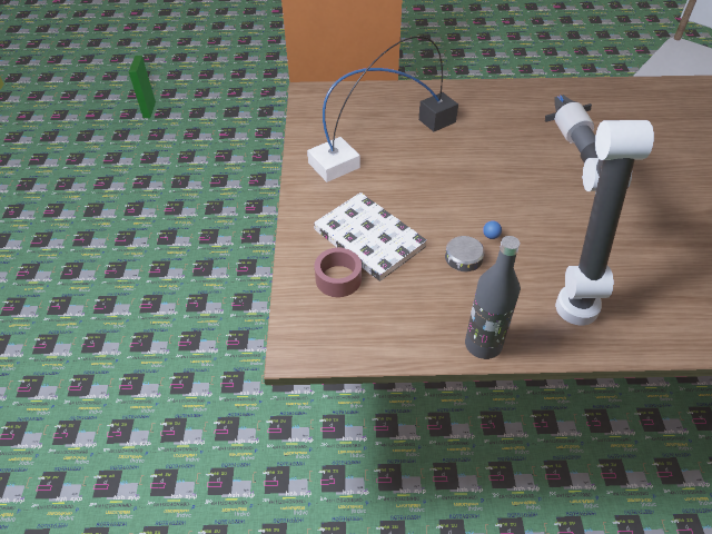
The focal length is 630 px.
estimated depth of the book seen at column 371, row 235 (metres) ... 1.44
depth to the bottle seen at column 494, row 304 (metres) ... 1.11
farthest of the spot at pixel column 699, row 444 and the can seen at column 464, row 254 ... spot at pixel column 699, row 444
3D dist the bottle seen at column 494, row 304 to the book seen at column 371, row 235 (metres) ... 0.41
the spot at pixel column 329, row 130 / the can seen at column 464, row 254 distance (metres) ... 0.58
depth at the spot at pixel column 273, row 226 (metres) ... 2.54
